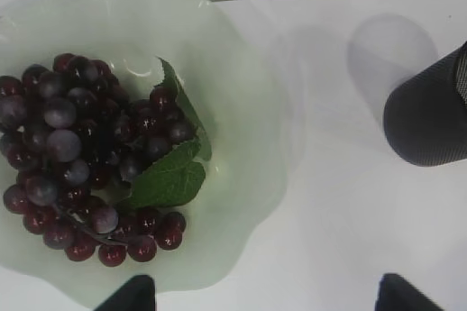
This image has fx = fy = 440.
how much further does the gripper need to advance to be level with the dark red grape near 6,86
roughly 17 cm
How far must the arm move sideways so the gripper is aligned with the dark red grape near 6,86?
16 cm left
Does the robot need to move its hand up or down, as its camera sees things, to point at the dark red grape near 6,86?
up
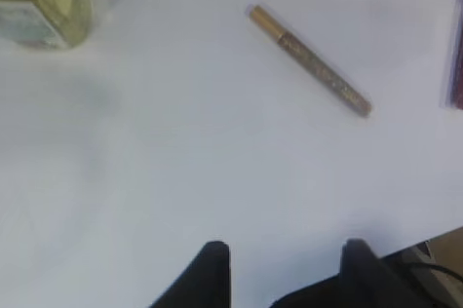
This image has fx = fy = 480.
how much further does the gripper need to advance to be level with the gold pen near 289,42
roughly 29 cm
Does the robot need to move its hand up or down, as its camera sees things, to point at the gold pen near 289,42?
up
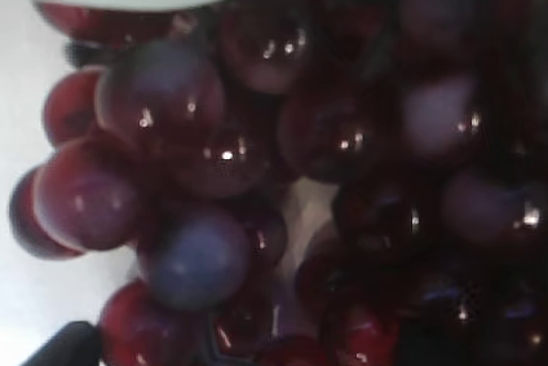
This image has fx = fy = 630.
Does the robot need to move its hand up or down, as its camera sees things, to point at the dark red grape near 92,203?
up
